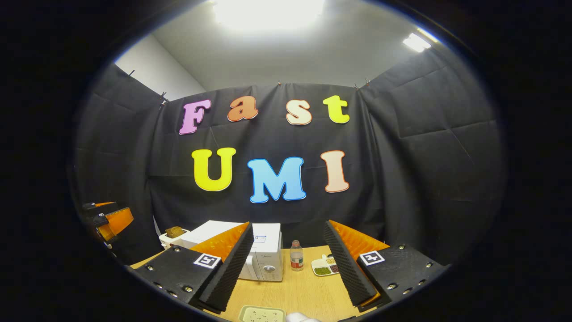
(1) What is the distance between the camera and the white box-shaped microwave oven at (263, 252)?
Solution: about 0.439 meters
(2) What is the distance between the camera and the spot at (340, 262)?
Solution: about 0.082 meters
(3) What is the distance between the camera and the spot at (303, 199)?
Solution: about 0.967 meters
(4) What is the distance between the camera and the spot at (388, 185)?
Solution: about 0.847 meters
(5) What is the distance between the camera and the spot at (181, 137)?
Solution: about 0.811 meters
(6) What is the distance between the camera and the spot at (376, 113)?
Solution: about 1.038 meters
